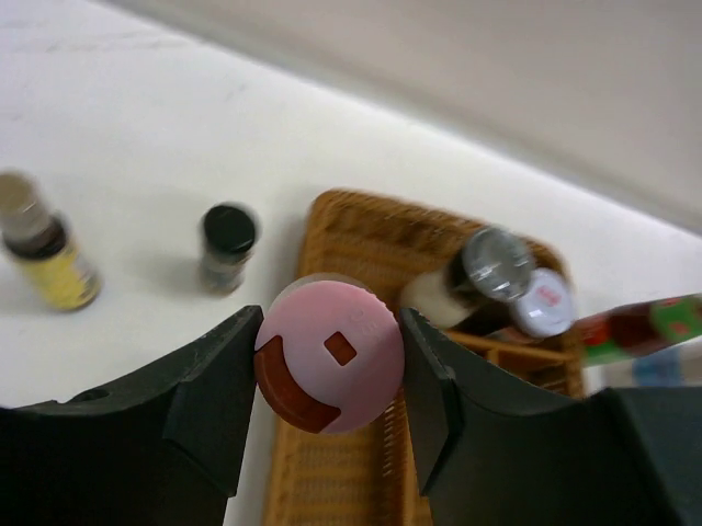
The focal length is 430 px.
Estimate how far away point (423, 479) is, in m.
0.110
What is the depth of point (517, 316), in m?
0.377
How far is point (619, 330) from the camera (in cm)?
41.5
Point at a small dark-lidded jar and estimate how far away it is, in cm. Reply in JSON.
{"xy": [227, 224], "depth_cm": 30.5}
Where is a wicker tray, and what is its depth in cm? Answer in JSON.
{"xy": [352, 479], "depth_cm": 36.2}
